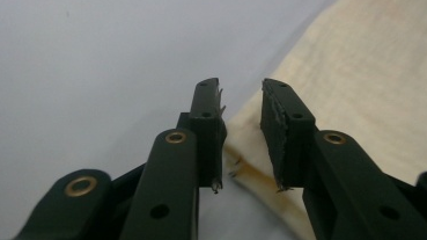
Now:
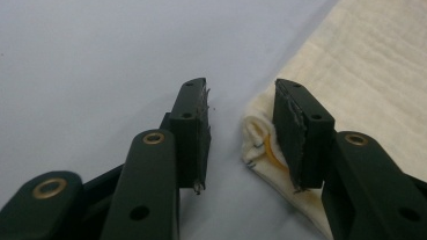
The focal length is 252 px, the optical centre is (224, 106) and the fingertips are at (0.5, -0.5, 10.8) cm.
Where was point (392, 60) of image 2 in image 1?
[362, 75]
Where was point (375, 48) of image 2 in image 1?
[347, 62]
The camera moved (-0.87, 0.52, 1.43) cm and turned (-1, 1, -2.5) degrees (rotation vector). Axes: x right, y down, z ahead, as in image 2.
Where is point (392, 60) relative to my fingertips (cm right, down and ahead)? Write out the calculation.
Match in image 1: (362, 75)
Lens distortion: small
Without the rotation = (362, 75) rotated by (1, -1, 2.5) degrees = (358, 77)
Parallax in x = 358 − 392 = -34 px
Pixels from centre = 358 − 224 = 134 px
Depth = (focal length × move right − pixels from centre × move ahead) / parallax = (252 × (-0.87) − 134 × 1.43) / (-34) = (-219.24 − 191.62) / (-34) = -410.86 / (-34) = 12.1 cm
Right of the camera = (x − centre x) × depth / focal length = (392 − 224) × 12.1 / 252 = 8.1 cm
Down from the camera = (y − centre y) × depth / focal length = (60 − 106) × 12.1 / 252 = -2.2 cm
Offset = (right, down, depth) − fingertips = (8.1, -2.2, 12.1) − (0.5, -0.5, 10.8) = (7.6, -1.7, 1.3) cm
Would closing now pinch that exact spot? no
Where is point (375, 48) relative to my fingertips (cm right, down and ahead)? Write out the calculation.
Match in image 1: (347, 62)
Lens distortion: small
Without the rotation = (347, 62) rotated by (1, -1, 2.5) degrees = (344, 63)
Parallax in x = 344 − 375 = -31 px
Pixels from centre = 344 − 224 = 120 px
Depth = (focal length × move right − pixels from centre × move ahead) / parallax = (252 × (-0.87) − 120 × 1.43) / (-31) = (-219.24 − 171.6) / (-31) = -390.84 / (-31) = 12.6 cm
Right of the camera = (x − centre x) × depth / focal length = (375 − 224) × 12.6 / 252 = 7.5 cm
Down from the camera = (y − centre y) × depth / focal length = (48 − 106) × 12.6 / 252 = -2.9 cm
Offset = (right, down, depth) − fingertips = (7.5, -2.9, 12.6) − (0.5, -0.5, 10.8) = (7.0, -2.4, 1.8) cm
Would closing now pinch that exact spot? no
